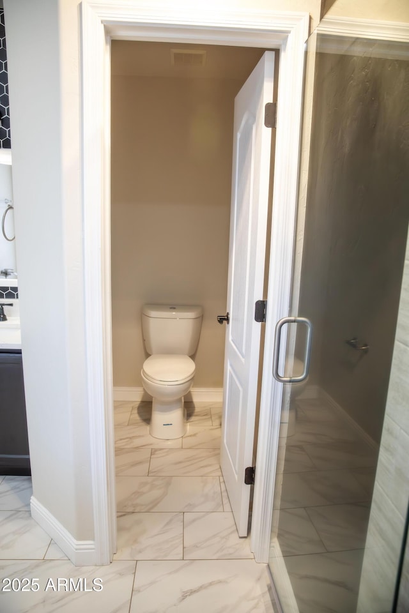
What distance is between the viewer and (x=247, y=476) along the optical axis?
168 cm

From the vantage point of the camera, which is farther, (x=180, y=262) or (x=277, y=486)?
(x=180, y=262)

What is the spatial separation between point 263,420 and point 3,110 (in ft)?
7.06

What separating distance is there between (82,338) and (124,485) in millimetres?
1081

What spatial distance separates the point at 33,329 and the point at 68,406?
0.34m

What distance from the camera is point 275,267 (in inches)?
56.8

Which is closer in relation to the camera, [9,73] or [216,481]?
[9,73]

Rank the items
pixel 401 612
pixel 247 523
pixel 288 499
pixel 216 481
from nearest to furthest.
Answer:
pixel 401 612, pixel 288 499, pixel 247 523, pixel 216 481

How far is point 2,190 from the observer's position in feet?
7.45

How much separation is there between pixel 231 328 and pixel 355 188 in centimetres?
107

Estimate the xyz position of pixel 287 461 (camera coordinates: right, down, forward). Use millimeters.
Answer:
(320, 596, 1487)

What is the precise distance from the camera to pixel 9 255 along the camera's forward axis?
7.68 feet

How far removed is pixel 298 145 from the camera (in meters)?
1.38

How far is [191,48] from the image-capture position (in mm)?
2125

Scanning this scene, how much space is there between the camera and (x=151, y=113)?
8.71 ft

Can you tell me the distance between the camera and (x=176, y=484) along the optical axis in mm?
2121

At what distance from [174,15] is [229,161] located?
1491 mm

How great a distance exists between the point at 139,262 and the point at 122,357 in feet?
2.49

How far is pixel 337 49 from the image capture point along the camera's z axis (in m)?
1.14

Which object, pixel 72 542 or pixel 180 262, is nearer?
pixel 72 542

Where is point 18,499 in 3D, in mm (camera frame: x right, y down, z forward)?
(-942, 978, 1964)

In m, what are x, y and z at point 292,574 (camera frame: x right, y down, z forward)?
(0.32, 0.97, 1.40)

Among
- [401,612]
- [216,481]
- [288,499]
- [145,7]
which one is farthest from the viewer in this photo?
[216,481]
